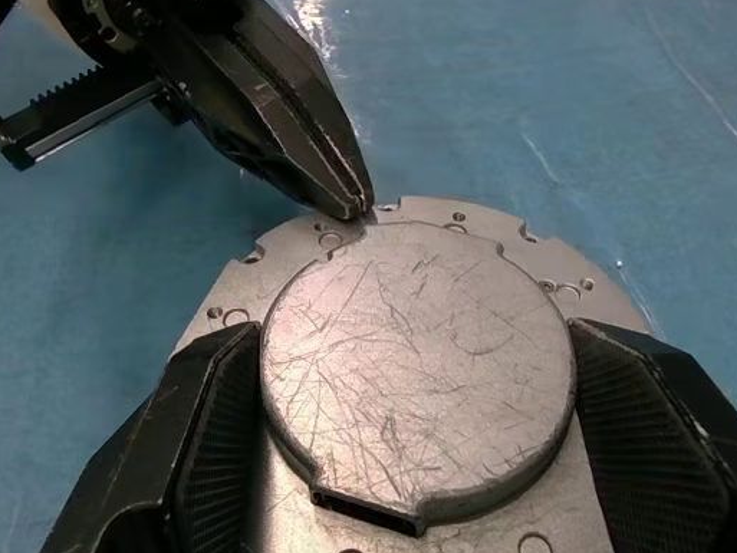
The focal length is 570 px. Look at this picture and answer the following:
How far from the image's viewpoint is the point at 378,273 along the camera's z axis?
0.107 metres

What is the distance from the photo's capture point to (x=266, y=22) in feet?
0.445

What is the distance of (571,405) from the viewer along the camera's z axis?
0.090 metres

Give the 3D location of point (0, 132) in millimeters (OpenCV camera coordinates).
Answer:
(-97, -38, 144)

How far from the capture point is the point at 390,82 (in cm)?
23.8

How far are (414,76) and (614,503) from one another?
197mm

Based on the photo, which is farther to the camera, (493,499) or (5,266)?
(5,266)

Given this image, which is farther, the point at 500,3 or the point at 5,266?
the point at 500,3

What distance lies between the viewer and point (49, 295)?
169mm

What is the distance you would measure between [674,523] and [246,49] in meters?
0.122

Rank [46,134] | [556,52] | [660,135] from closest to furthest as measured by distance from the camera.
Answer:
[46,134]
[660,135]
[556,52]

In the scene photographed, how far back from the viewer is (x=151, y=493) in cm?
5.9

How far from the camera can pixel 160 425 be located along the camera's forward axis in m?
0.069

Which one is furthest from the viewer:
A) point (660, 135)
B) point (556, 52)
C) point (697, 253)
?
point (556, 52)

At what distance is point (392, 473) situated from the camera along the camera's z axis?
8.1 centimetres

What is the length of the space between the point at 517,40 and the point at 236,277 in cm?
19.9

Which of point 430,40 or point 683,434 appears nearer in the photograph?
point 683,434

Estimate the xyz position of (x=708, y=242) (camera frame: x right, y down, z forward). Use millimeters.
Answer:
(103, -10, 174)

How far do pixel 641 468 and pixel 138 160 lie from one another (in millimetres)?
195

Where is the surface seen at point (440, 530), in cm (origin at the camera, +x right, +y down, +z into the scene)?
(1.0, 3.6, 8.0)

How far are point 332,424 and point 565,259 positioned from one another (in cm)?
6.3

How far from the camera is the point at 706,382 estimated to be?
0.247 feet

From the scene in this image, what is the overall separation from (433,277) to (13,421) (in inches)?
4.61
